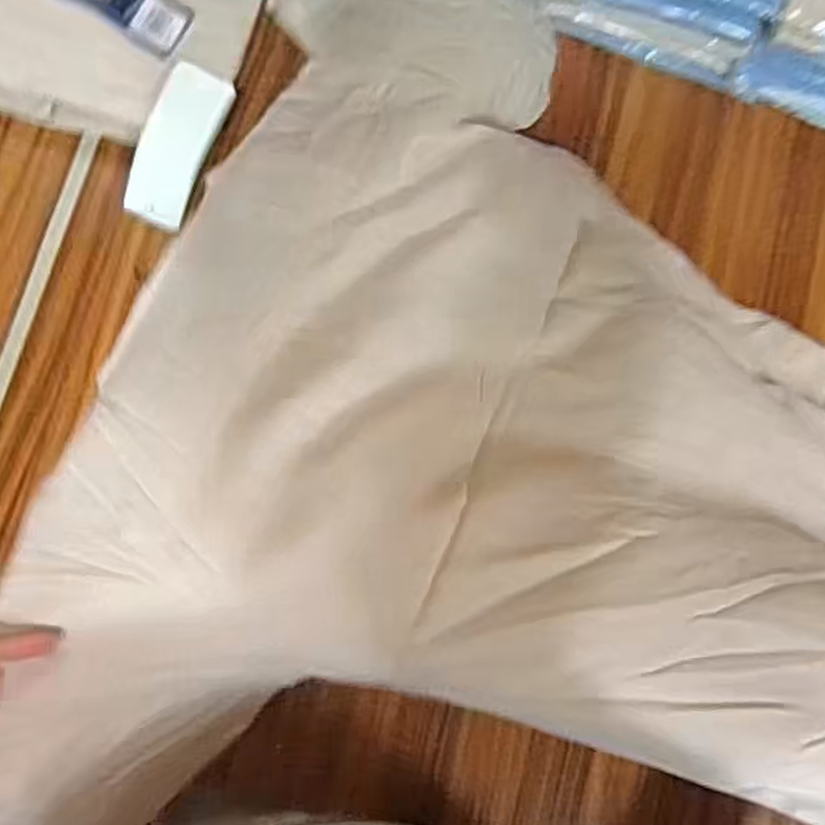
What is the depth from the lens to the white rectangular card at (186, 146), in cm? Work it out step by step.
Opposite edges: (206, 72), (142, 220)
Actual size across the line of sight ≈ 12.4 cm
Size in the image = √((206 − 142)² + (220 − 72)²) = 161 px
Focal length ≈ 770 px
Distance = focal length × actual size ÷ size in the image = 770 × 12.4 ÷ 161 = 59.3 cm
